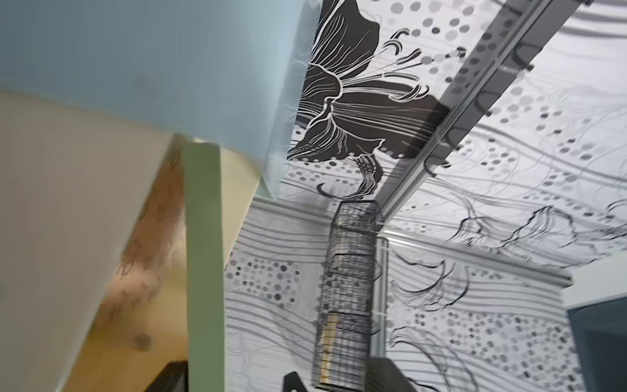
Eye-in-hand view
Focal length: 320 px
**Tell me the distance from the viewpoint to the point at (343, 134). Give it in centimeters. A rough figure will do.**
64 cm.

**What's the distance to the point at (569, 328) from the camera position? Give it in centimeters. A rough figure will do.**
89 cm.

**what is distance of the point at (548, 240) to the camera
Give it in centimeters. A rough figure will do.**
82 cm.

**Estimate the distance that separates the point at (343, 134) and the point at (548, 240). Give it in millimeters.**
559 mm.

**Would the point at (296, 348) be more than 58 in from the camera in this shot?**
No.

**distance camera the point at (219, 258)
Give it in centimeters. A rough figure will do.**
7 cm.

